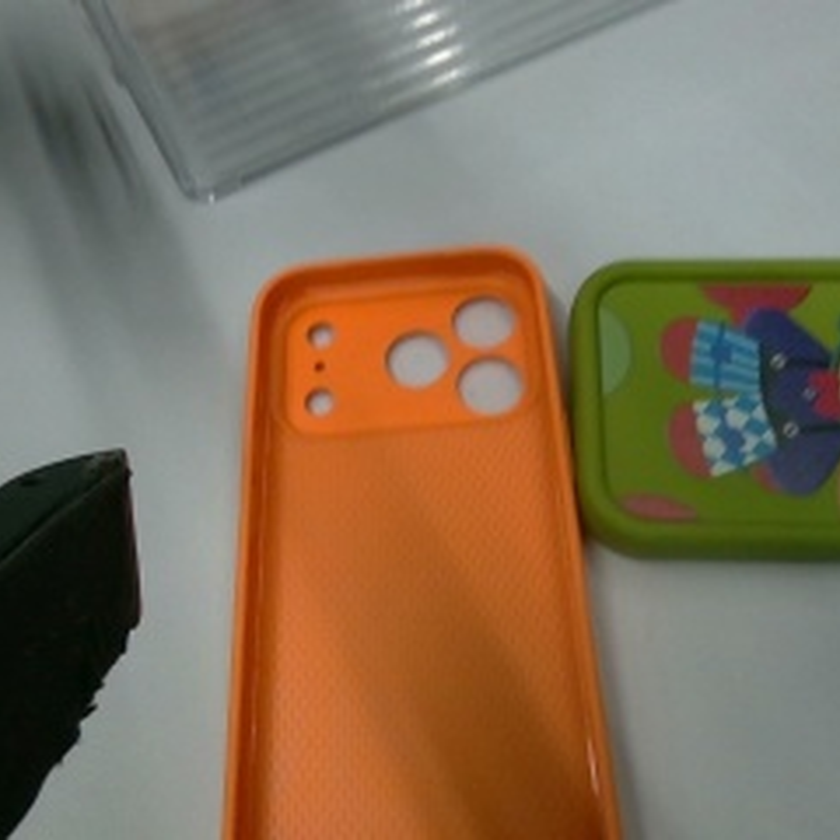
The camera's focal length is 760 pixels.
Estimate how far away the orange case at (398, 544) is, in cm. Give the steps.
Actual size ≈ 7.7 cm
Edges: (243, 544), (579, 544)
Size in pixels = 579 − 243 = 336 px
Depth = focal length × actual size / size in pixels = 760 × 7.7 / 336 = 17.4 cm
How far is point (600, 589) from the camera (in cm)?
17.2
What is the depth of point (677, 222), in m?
0.22
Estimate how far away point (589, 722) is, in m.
0.15
